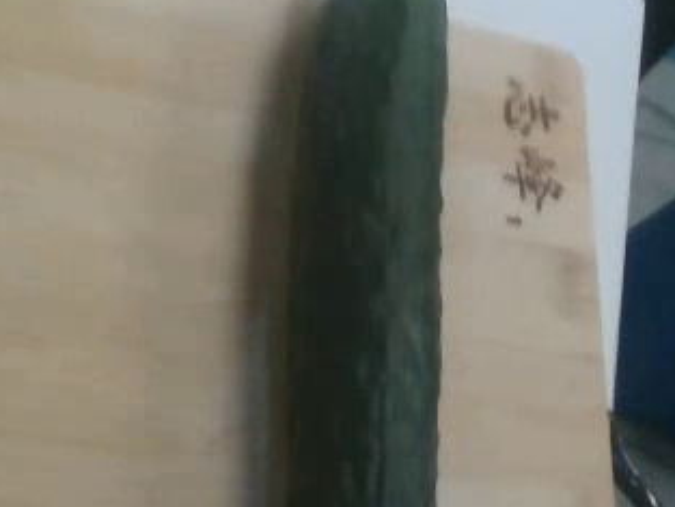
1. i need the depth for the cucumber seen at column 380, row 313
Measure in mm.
~307 mm.
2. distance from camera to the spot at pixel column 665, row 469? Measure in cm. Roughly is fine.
~103 cm.
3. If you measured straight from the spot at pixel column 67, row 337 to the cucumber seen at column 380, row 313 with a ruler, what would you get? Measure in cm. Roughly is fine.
~8 cm.
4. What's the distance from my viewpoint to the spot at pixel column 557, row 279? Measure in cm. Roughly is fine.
~38 cm.
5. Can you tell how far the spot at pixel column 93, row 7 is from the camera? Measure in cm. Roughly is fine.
~35 cm.
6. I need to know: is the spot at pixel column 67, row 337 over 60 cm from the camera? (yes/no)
No.
